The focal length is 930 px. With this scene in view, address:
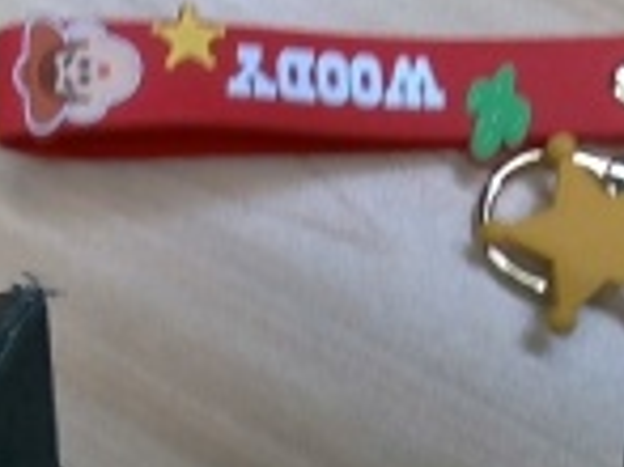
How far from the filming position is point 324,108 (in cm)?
13.6

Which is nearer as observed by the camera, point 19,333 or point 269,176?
point 19,333

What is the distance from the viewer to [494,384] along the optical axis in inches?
5.21

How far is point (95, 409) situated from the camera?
0.417 feet

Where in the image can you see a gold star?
(583, 235)

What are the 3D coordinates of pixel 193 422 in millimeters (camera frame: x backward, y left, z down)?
(-127, 17, 27)

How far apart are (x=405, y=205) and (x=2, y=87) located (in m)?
0.06

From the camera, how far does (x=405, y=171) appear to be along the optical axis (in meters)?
0.14

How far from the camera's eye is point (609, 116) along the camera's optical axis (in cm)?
14.1

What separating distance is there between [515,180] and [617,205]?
0.050 ft

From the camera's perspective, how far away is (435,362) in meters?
0.13

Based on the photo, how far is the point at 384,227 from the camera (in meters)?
0.14

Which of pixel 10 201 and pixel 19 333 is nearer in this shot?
pixel 19 333

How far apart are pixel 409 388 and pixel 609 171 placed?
0.147ft

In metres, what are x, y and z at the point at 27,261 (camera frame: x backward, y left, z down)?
(-0.134, 0.042, 0.004)

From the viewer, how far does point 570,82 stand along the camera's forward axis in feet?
0.47

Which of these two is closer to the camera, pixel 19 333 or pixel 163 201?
pixel 19 333

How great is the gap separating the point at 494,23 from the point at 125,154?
0.205 feet
